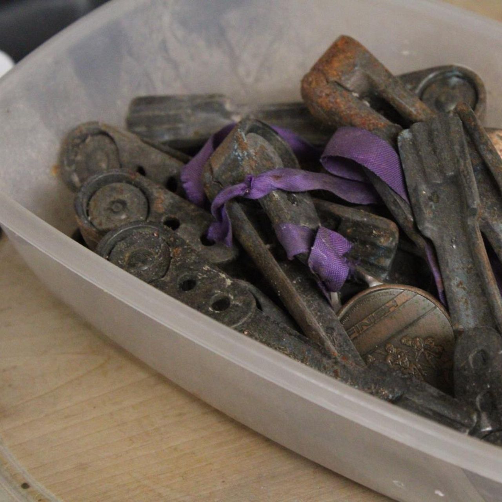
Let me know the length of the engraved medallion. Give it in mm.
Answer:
38mm
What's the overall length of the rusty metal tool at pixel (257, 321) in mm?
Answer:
126mm
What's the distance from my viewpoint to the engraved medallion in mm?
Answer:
381mm
